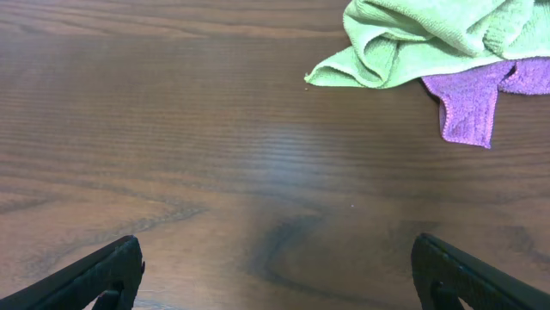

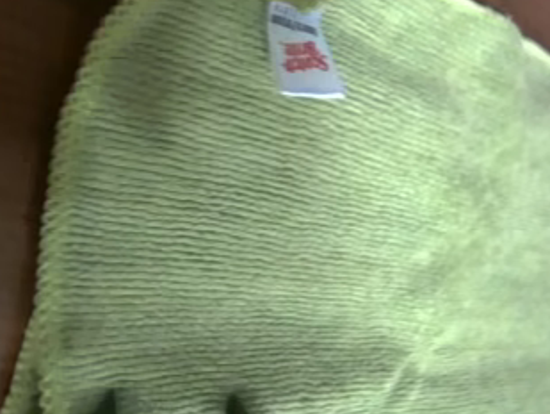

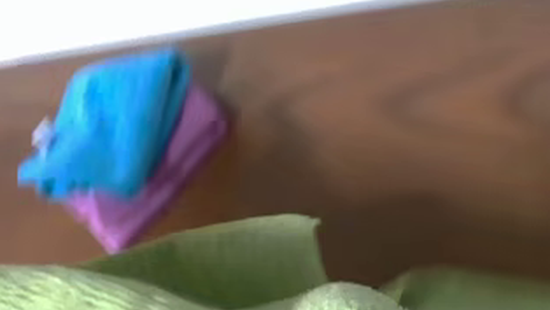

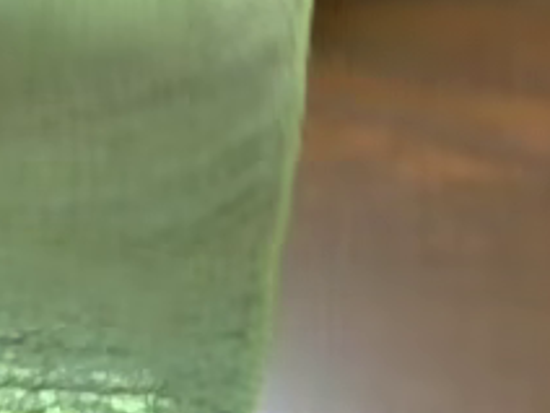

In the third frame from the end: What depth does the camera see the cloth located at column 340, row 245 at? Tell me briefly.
Roughly 0.182m from the viewpoint.

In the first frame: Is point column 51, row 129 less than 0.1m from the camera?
no

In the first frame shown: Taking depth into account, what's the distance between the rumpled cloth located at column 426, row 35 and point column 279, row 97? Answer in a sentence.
It comes to 0.134m.

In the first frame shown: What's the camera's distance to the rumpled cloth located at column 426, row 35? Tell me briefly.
Estimated at 0.233m.

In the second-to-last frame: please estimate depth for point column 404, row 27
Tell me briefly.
Somewhere near 0.468m.

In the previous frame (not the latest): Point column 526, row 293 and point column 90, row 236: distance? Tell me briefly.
0.409m or so.

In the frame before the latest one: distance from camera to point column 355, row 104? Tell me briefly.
Around 0.460m.

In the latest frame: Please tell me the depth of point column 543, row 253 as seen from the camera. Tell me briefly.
About 0.246m from the camera.

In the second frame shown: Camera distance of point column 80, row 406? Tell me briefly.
Somewhere near 0.127m.

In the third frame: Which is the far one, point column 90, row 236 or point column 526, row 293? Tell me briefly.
point column 90, row 236

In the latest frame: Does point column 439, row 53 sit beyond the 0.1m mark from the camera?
yes

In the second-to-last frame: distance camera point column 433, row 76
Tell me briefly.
0.426m.

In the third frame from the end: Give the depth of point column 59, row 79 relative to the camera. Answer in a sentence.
It's about 0.117m away.

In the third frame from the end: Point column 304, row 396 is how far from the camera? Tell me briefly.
Looks like 0.185m.

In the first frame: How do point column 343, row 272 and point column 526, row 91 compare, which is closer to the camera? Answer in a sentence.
It looks like point column 343, row 272 is nearer.

